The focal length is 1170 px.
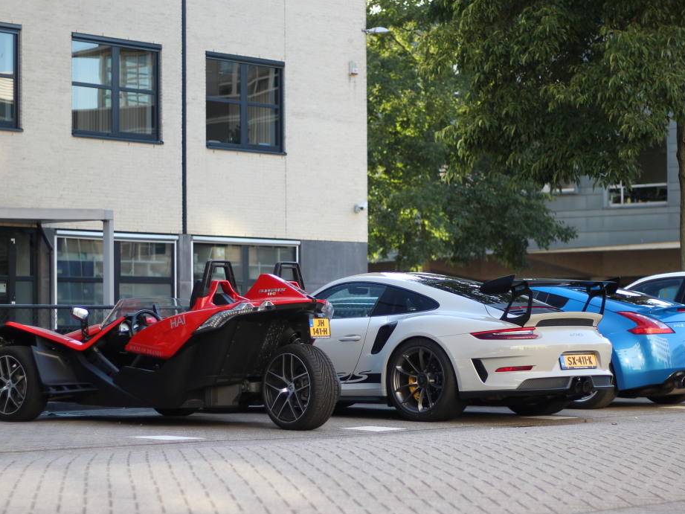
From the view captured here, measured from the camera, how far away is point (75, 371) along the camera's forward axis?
1140 cm

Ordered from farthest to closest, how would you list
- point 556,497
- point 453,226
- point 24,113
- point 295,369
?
point 453,226 → point 24,113 → point 295,369 → point 556,497

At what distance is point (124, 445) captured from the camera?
8.98 metres

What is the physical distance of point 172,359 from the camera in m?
10.5

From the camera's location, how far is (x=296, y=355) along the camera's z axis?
10.0 m

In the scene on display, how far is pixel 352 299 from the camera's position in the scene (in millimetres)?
12042

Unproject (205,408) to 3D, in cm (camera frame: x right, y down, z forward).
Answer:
(-126, 140, 1074)

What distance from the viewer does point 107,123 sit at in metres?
20.4

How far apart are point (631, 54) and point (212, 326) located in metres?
12.0

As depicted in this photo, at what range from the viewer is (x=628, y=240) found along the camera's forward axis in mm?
39663

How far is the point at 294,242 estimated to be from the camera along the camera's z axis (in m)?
22.6

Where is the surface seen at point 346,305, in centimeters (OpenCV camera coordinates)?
(4, 50, 1210)

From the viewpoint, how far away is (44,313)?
14115mm

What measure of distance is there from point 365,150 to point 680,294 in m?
9.26

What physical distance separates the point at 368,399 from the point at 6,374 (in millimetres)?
3613

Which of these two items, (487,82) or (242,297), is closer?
(242,297)

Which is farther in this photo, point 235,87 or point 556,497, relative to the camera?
point 235,87

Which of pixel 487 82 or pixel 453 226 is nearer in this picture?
pixel 487 82

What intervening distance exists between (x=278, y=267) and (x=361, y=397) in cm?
173

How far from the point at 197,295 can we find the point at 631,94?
455 inches

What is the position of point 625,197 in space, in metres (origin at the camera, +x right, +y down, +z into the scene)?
(9.74, -2.05, 40.06)

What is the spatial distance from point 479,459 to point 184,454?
1933mm

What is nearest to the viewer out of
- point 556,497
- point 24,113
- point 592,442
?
point 556,497
